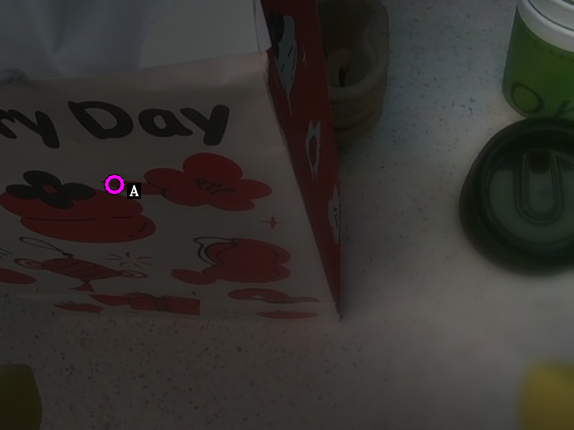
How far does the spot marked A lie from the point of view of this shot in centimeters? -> The camera is 16.8 cm from the spot marked A.
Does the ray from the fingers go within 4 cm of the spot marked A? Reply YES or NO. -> NO
